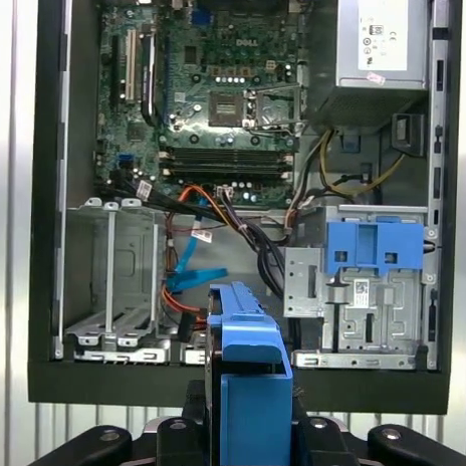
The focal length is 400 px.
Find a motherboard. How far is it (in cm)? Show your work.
Pixel: (201, 104)
Edges: (98, 99), (301, 109)
Span in the image = sqrt((301 - 98)**2 + (109 - 99)**2) = 203 px
Physical span ~ 24.7 cm
Distance = focal length * physical span / span in the image = 400 * 24.7 / 203 = 48.7 cm
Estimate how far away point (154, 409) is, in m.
0.510
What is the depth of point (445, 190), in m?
0.334
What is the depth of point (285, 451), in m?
0.113
